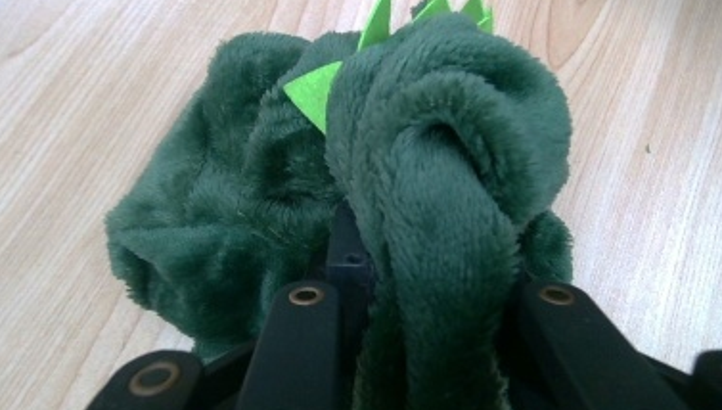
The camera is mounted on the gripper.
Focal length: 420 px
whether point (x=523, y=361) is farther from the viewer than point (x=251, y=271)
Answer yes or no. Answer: No.
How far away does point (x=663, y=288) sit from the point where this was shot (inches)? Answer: Approx. 6.7 in.
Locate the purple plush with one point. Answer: No purple plush visible.
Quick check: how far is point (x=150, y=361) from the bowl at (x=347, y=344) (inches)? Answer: No bowl in this image.
